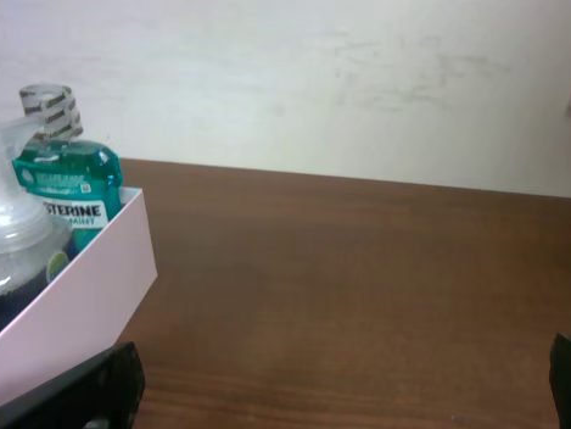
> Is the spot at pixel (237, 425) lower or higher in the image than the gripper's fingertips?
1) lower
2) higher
1) lower
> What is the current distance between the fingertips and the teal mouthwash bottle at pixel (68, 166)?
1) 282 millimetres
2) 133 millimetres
1) 282 millimetres
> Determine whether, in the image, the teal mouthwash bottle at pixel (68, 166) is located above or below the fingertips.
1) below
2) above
2) above
